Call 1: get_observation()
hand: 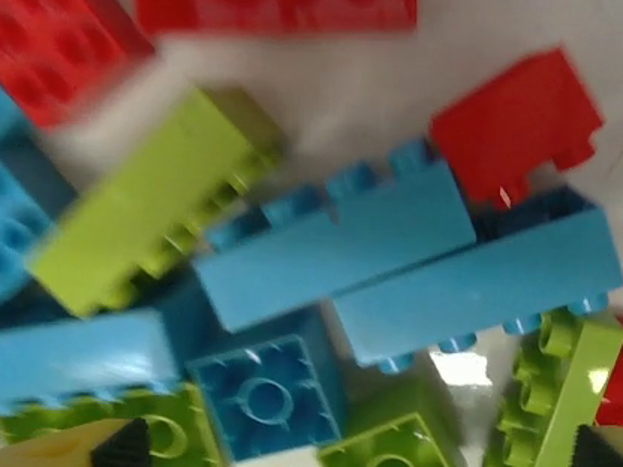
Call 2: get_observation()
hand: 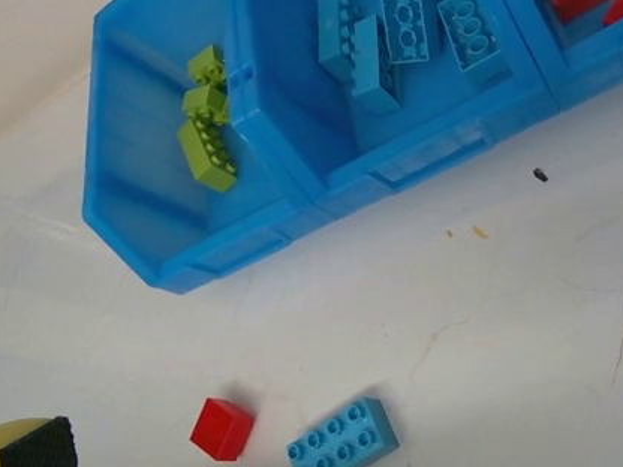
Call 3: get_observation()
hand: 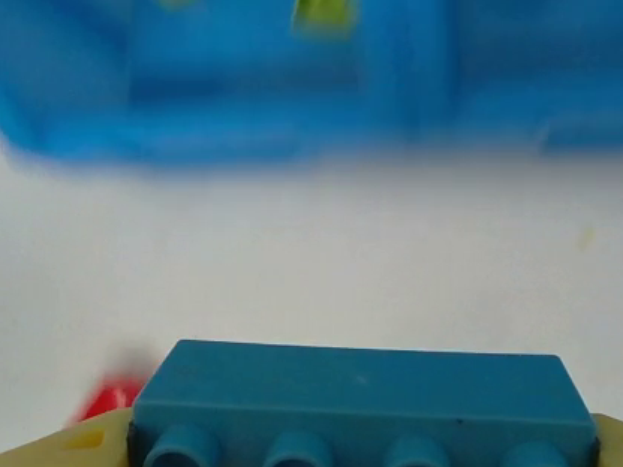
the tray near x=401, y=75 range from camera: 0.18 meters.
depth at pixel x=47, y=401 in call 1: 0.16 meters.
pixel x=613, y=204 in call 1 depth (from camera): 0.15 meters.
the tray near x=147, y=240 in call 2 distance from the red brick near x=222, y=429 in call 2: 0.15 meters.
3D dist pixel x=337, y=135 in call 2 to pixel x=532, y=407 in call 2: 0.22 meters.
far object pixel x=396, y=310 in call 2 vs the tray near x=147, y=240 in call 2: The tray near x=147, y=240 in call 2.
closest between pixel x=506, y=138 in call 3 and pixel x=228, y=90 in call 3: Pixel x=506, y=138 in call 3.
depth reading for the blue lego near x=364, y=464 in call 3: 0.08 meters.
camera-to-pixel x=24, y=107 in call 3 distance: 0.22 meters.
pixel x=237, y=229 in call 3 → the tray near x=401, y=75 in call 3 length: 0.12 meters.
